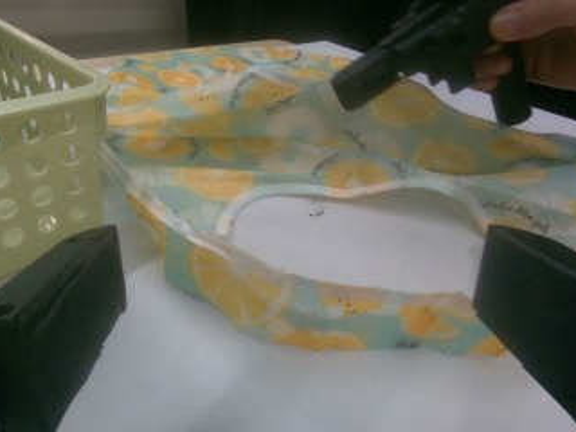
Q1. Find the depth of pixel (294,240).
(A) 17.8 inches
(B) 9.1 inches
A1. (B)

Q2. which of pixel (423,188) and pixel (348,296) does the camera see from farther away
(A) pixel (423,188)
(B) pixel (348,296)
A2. (A)

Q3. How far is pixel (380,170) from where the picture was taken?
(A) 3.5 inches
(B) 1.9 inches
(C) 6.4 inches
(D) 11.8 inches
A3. (D)

